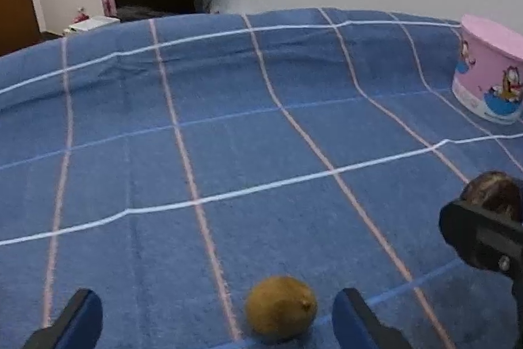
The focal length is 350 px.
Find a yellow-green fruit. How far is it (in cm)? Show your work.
Pixel: (282, 306)
Opposite edges: (245, 308), (317, 308)
Apparent size = 317 − 245 = 72 px
True size ≈ 2.9 cm
Depth = focal length × true size ÷ apparent size = 350 × 2.9 ÷ 72 = 14.1 cm
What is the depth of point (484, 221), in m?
0.099
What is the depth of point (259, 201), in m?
0.205
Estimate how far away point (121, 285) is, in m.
0.167
